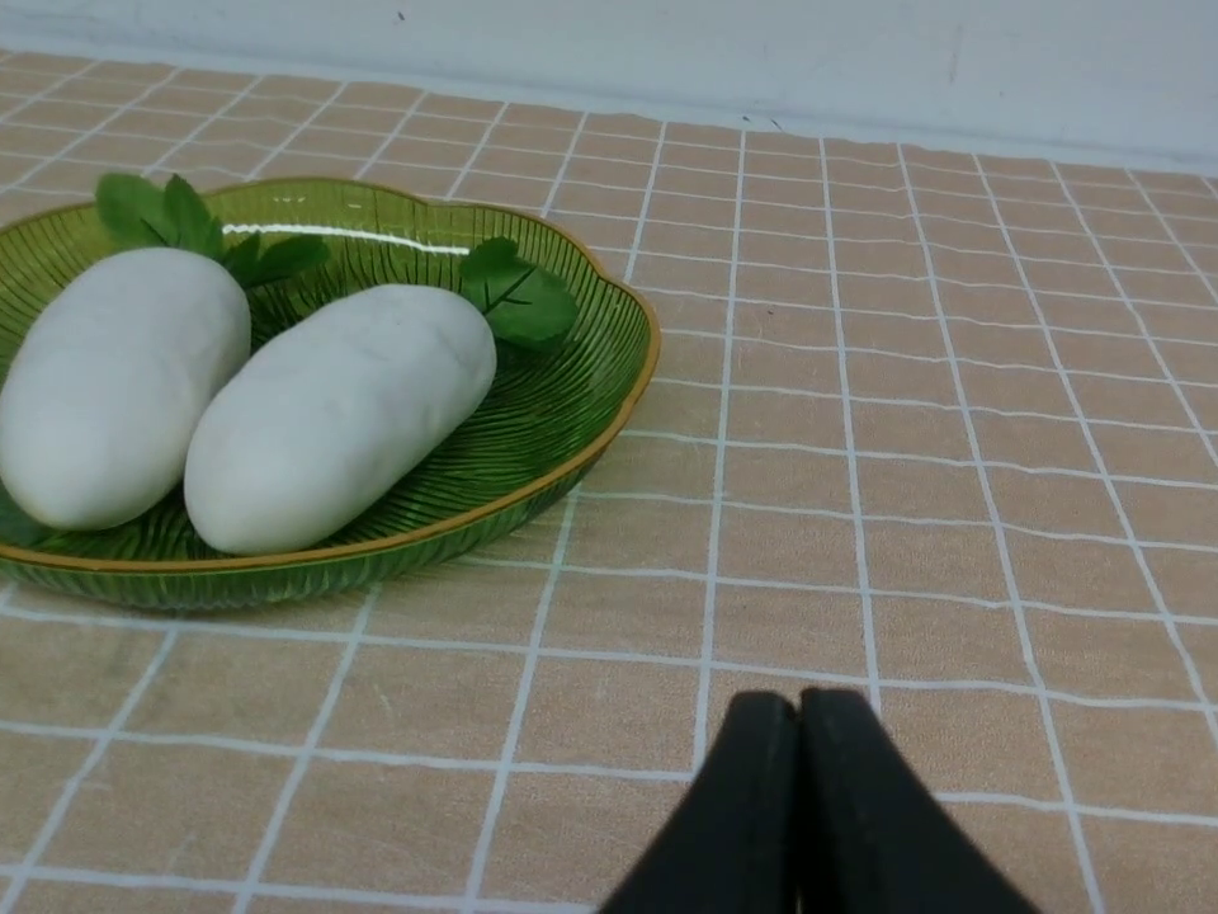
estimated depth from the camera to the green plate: 41 cm
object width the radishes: 6 cm
